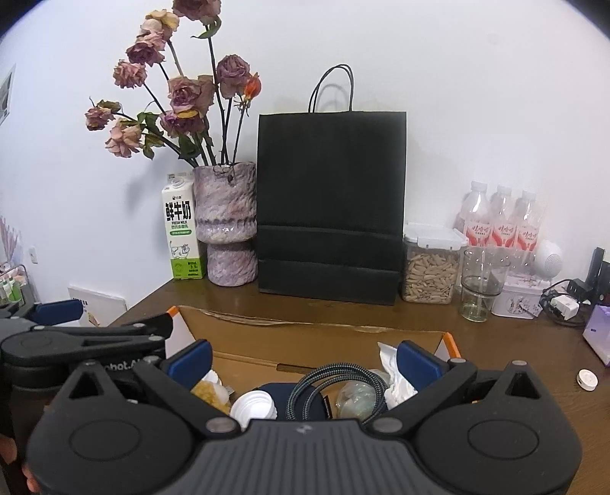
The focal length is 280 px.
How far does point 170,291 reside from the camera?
1.777 ft

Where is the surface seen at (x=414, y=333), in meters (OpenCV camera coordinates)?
(0.116, 0.063, 0.284)

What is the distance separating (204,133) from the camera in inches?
16.23

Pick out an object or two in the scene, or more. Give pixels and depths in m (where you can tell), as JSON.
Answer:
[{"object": "white-capped bottle", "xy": [254, 406], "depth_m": 0.220}, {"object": "wooden desk", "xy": [515, 343], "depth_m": 0.349}, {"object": "coiled braided cable", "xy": [328, 381]}]

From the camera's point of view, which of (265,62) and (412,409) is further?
(265,62)

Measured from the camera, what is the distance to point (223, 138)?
430 millimetres

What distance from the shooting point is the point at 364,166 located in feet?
1.36

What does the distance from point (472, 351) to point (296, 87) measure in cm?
56.7

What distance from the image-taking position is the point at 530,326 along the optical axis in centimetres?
38.2

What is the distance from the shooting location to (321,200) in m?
0.46

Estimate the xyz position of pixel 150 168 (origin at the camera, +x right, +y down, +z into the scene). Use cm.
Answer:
(-40.7, -27.9, 62.2)

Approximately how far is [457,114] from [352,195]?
0.29m

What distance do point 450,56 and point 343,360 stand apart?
58.6 cm

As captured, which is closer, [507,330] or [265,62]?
[507,330]

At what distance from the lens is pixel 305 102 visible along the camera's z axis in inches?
19.27

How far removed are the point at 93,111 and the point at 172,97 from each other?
229mm

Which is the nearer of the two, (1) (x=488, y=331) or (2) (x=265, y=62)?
(1) (x=488, y=331)

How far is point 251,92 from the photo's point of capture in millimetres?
314
